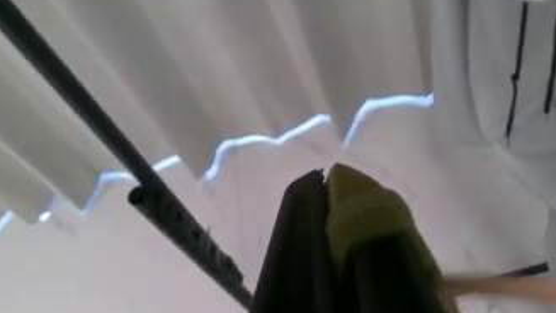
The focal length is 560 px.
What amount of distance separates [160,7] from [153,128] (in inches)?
13.29

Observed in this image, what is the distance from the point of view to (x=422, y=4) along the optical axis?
1.259 meters

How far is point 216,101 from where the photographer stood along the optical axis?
4.795 ft

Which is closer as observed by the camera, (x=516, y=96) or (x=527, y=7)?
(x=527, y=7)

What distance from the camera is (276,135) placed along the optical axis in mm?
1585

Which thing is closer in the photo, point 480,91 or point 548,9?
point 548,9

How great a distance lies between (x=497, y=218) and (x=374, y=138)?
0.389 metres

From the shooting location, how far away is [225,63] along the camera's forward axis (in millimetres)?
1358

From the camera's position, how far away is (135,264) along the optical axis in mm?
1479

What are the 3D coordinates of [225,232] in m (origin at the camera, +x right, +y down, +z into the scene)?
(-0.137, 0.202, 1.453)

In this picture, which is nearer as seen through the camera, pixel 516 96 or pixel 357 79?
pixel 516 96

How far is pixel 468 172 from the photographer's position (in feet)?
4.398

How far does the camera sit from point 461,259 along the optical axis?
47.89 inches

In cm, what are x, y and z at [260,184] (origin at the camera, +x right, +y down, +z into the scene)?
(-4.4, 7.9, 151.4)

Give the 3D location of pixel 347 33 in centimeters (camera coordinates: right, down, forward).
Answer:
(16.4, -28.4, 131.9)

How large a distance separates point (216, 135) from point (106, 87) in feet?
1.171

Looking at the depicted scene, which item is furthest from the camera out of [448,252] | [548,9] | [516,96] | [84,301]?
[84,301]

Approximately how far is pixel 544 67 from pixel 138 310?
3.850ft

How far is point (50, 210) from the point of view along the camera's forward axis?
1690 millimetres

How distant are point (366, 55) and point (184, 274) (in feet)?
2.358

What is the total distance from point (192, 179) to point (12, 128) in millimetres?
486

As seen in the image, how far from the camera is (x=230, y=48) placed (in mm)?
1318

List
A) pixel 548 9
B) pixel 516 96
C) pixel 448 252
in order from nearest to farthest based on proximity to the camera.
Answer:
1. pixel 548 9
2. pixel 516 96
3. pixel 448 252
